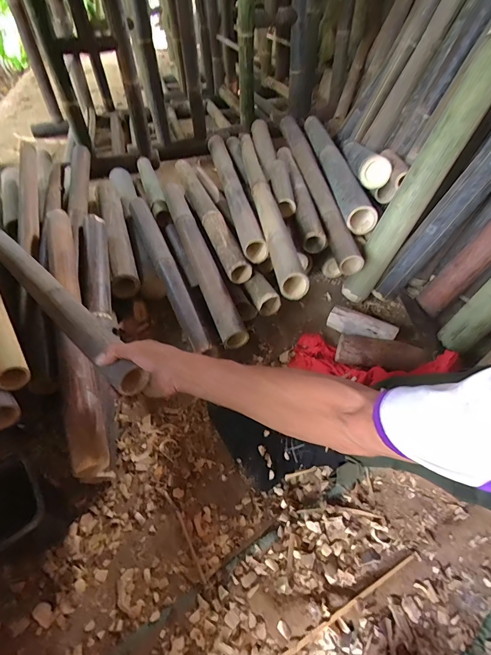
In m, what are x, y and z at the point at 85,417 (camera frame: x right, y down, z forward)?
(-0.265, 0.149, 0.565)

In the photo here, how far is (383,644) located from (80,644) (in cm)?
40.5

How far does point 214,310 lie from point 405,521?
503 mm

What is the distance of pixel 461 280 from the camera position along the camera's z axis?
742 mm

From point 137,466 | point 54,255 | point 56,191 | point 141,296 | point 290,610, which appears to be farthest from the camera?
point 56,191

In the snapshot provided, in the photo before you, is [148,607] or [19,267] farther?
[19,267]

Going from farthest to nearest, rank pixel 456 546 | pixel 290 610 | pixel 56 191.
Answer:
pixel 56 191, pixel 456 546, pixel 290 610

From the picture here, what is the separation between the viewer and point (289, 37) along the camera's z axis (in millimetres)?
1569

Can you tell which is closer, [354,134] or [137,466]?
[137,466]

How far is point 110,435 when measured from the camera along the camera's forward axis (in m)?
0.592

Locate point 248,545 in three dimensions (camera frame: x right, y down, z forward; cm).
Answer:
(0.5, 33.9, 53.2)

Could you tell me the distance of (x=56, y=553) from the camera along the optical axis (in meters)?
0.532

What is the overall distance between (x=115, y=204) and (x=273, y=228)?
606 millimetres

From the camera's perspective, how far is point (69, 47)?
158.4 centimetres

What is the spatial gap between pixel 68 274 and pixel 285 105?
1.429m

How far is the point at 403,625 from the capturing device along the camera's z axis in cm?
46.4

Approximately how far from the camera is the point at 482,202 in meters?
0.701

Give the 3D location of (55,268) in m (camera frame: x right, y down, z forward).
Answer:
(-0.413, -0.129, 0.743)

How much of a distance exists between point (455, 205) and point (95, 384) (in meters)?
0.805

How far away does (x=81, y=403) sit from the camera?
57.5 centimetres

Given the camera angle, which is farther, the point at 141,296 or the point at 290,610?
the point at 141,296

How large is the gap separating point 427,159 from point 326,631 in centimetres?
83.2

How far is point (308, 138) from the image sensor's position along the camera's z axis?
4.596ft
